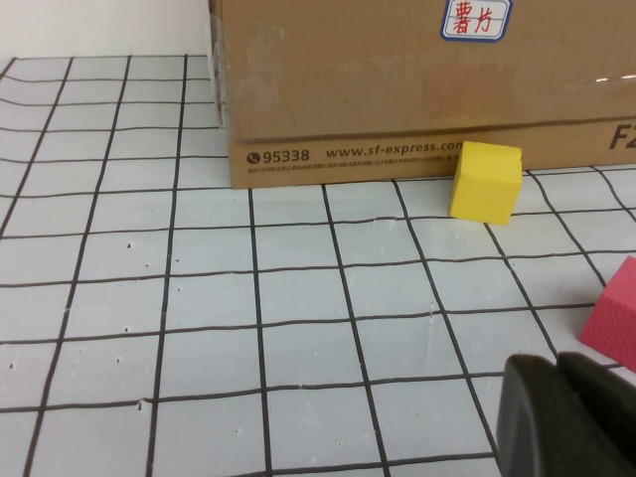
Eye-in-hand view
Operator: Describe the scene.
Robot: A white surface with a grid of dark lines holds a yellow block and a pinkish-red block. A large brown cardboard box with printed text stands at the back. Part of a dark object, likely the gripper, shows at the lower right.
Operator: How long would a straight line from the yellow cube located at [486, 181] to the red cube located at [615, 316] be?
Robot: 0.108 metres
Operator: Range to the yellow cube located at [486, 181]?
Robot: 0.355 metres
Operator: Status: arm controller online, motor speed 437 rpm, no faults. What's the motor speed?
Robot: The motor speed is 437 rpm.
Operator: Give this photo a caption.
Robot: Colored blocks and a cardboard box rest on a white surface with a dark grid.
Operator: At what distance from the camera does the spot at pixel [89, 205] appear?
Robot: 0.376 metres
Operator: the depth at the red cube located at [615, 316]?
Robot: 0.284 metres
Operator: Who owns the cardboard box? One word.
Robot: Unknown
